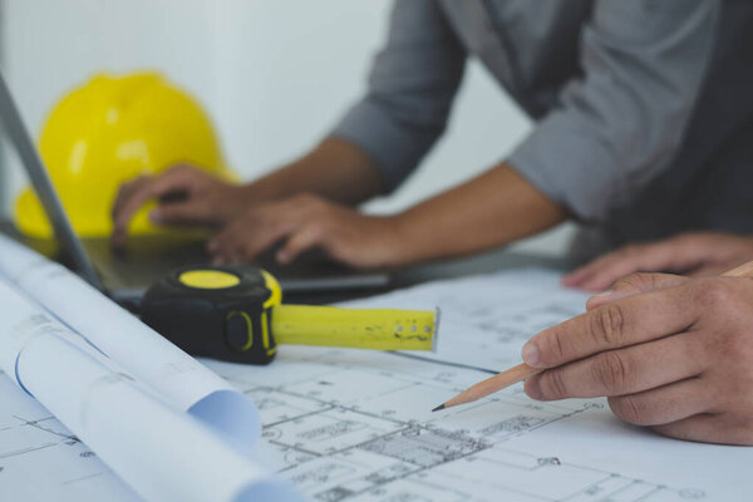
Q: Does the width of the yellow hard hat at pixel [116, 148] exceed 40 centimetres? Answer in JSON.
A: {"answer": false}
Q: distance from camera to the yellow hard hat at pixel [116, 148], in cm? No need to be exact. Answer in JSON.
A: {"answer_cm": 132}
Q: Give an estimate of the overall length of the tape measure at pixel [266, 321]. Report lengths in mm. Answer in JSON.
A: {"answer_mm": 188}
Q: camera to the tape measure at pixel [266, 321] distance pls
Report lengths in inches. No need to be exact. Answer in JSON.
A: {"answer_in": 32}
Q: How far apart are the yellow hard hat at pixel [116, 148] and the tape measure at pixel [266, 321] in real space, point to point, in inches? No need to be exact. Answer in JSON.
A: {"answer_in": 23}
